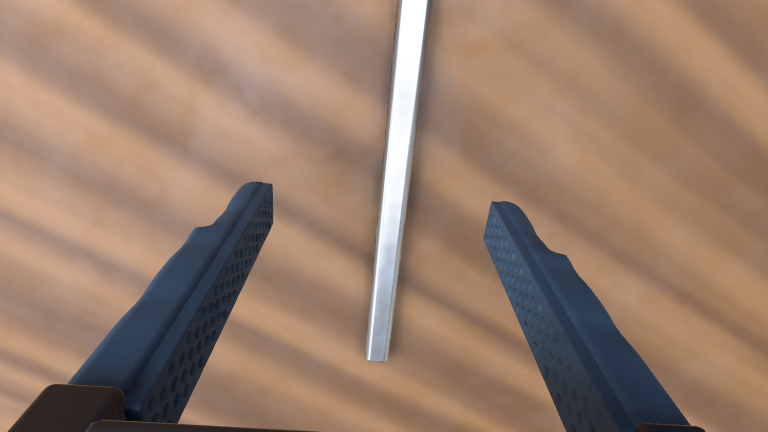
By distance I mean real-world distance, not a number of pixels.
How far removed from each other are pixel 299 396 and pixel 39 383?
7.09 inches

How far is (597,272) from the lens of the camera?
0.892 ft

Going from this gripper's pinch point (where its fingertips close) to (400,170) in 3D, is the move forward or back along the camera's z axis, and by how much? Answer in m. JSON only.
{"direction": "forward", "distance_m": 0.063}

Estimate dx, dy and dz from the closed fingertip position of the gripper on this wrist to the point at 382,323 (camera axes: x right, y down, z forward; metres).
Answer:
(0.000, 0.068, 0.107)

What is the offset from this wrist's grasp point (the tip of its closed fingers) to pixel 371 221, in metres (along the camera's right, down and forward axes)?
(-0.006, 0.005, 0.087)

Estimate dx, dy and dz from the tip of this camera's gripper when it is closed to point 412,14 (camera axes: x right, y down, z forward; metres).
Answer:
(0.014, -0.089, 0.030)

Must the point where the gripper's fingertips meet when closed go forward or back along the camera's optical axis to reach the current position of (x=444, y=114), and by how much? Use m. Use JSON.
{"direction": "forward", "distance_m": 0.060}

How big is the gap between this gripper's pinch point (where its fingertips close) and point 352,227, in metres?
0.090

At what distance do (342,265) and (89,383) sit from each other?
0.194 meters

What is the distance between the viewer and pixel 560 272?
0.122 m

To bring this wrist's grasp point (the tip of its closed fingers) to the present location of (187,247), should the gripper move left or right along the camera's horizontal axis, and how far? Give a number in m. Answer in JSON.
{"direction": "left", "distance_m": 0.051}

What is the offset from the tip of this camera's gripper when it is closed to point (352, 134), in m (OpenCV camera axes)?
(-0.015, -0.041, 0.064)

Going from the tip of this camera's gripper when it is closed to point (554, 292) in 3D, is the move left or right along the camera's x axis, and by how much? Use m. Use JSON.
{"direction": "right", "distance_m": 0.045}

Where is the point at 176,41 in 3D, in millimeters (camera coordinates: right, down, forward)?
(-99, -83, 212)

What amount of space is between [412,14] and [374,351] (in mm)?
198

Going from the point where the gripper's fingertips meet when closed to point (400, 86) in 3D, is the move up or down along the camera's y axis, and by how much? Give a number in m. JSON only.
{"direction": "up", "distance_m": 0.061}

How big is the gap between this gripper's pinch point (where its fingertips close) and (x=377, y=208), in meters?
0.083

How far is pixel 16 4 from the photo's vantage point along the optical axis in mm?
204

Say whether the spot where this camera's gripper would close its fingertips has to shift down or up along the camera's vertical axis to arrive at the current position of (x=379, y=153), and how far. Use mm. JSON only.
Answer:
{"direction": "up", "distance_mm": 32}

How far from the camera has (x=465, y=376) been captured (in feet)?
1.013
